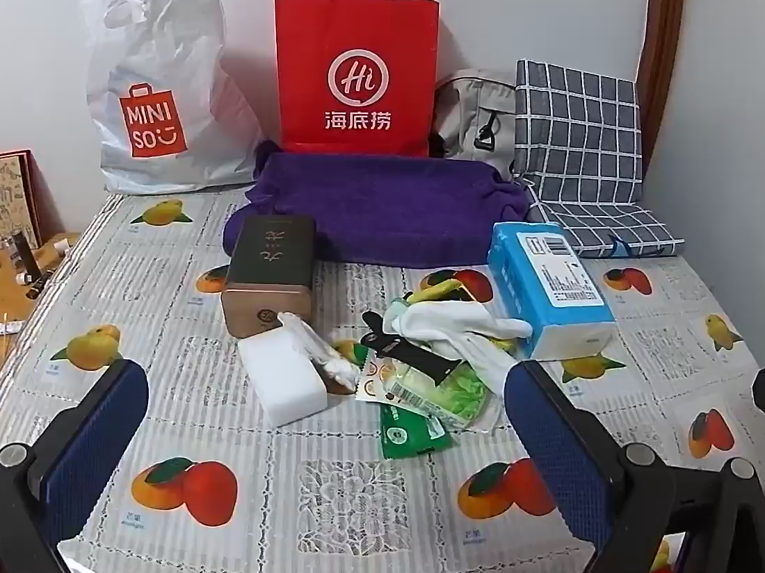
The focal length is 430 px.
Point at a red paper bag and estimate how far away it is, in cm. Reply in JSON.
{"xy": [356, 72], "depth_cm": 56.1}
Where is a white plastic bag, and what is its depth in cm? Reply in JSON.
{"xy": [159, 85], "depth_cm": 47.6}
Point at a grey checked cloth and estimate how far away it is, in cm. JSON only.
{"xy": [583, 146], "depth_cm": 56.1}
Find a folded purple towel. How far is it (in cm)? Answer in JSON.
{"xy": [382, 203], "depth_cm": 58.1}
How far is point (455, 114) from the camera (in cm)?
62.6
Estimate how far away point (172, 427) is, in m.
0.308
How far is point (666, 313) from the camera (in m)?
0.405
